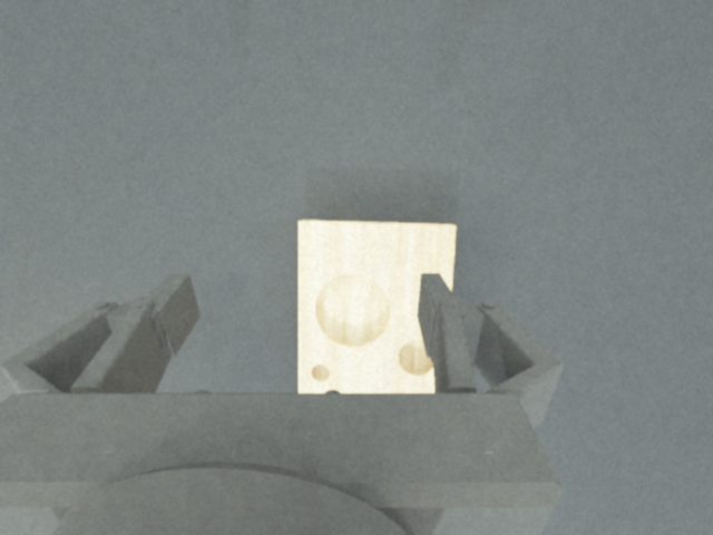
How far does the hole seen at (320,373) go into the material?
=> 5 mm
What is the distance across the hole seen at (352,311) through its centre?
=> 46 mm
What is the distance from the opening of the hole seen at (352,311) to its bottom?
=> 7 mm
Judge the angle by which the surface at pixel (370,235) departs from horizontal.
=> 0 deg
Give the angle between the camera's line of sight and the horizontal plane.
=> 80 deg
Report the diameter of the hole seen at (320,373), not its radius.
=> 12 mm
